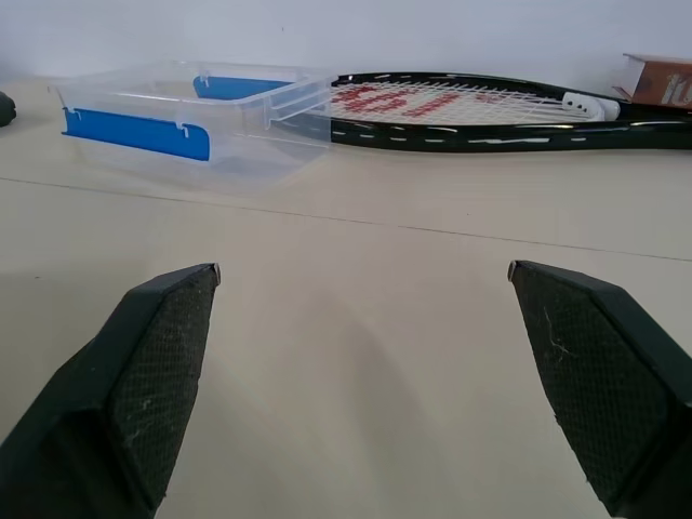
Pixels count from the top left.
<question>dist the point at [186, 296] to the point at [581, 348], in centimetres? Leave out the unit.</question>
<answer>7.3</answer>
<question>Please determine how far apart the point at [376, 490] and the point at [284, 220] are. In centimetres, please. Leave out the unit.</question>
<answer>19.3</answer>
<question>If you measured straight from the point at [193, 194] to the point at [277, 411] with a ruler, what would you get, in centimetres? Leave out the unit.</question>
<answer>21.8</answer>
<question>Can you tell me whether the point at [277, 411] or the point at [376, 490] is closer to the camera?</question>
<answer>point at [376, 490]</answer>
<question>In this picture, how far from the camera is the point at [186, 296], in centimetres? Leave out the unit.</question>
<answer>8.3</answer>
